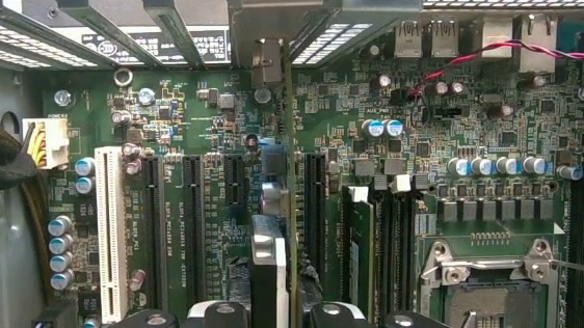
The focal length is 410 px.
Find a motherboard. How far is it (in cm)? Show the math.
Location: (430, 208)
Endpoints: (56, 171), (571, 210)
Size in pixels = √((571 − 56)² + (210 − 171)²) = 516 px
True size ≈ 27.2 cm
Distance = focal length × true size / size in pixels = 410 × 27.2 / 516 = 21.6 cm
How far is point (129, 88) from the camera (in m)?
0.205
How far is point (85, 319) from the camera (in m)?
0.208
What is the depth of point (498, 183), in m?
0.214
